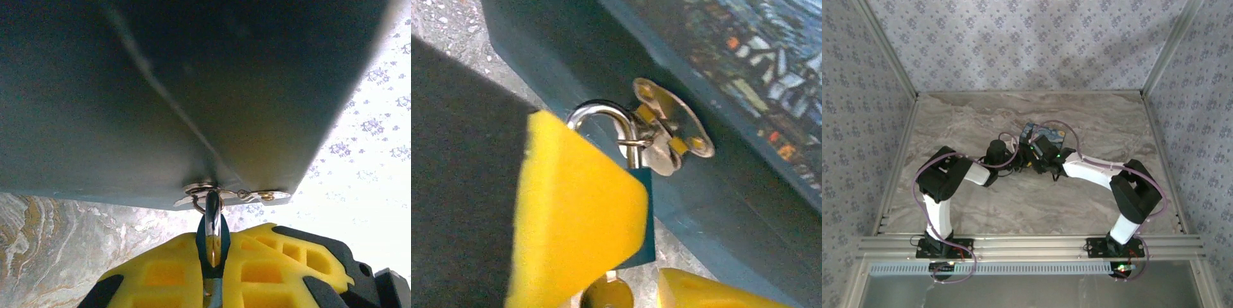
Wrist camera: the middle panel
Measure the key at pixel <608, 302> to the small teal padlock at pixel <649, 244>, straight line. Measure in inches. Reply in plain English.
=> Best guess: 0.7 in.
What's the camera depth reading for the key at pixel <608, 302> in inches? Reply in plain English.
=> The camera is 3.1 in from the key at pixel <608, 302>.
Find the real distance, not the image one, between the spot at pixel <748, 257> and the metal hasp at pixel <667, 135>. Measure in inches. Reply in plain English.
=> Looks like 2.3 in.
quick q: the small teal padlock at pixel <649, 244> under 1.7 in from the cam? (yes/no)
=> no
Check: the metal hasp at pixel <667, 135> nearer than 2 in to camera? (yes/no)
=> no
Judging from the image, how far is the spot at pixel <599, 282> from the spot at pixel <670, 302> in inches? Reply in plain English.
=> Around 0.7 in.
Camera-to-spot at pixel <483, 32> range in inches? Reply in plain English.
=> 6.5 in or so.
Say the depth of the spot at pixel <748, 257>. Measure in inches. Reply in plain English.
=> About 4.4 in.
